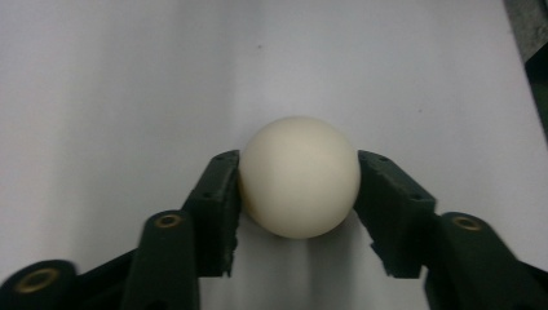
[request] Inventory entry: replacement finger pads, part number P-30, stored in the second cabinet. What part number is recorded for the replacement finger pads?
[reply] The recorded part number is P-30.
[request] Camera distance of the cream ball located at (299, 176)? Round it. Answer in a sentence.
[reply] Looking through the camera, the cream ball located at (299, 176) is about 8 cm away.
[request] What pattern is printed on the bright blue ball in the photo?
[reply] The ball is cream-white, not blue, and plain.
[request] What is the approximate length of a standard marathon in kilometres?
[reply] About 42.2 kilometres
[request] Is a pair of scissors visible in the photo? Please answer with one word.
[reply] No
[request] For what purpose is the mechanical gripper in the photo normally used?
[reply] A mechanical gripper is normally used to grasp and hold objects.
